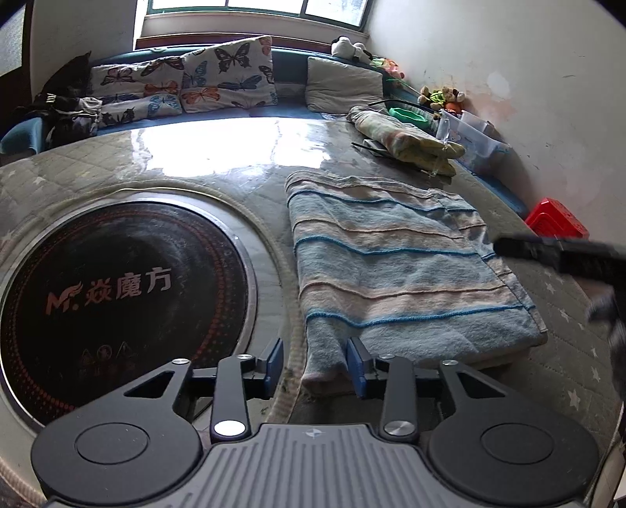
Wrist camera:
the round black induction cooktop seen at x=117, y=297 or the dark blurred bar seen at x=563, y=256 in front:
The dark blurred bar
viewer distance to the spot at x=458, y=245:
24.8 cm
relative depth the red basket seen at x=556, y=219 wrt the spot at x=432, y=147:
56.0 cm
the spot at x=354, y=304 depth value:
18.2 cm
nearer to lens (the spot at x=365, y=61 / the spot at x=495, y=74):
The spot at x=495, y=74
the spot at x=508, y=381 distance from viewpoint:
19.1 cm
